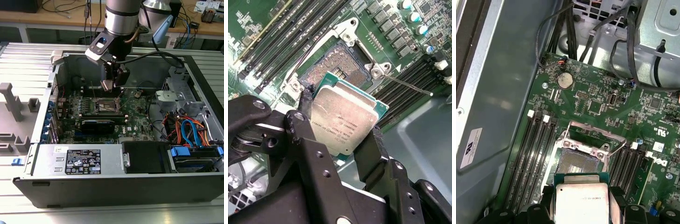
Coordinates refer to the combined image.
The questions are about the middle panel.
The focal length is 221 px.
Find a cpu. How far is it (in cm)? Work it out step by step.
Location: (346, 119)
Opposite edges: (312, 102), (367, 134)
Span in the image = √((367 − 312)² + (134 − 102)²) = 64 px
Actual span ≈ 4.1 cm
Depth = focal length × actual span ÷ span in the image = 221 × 4.1 ÷ 64 = 14.2 cm
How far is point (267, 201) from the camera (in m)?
0.068
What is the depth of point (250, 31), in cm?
20.8
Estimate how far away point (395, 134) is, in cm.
25.2
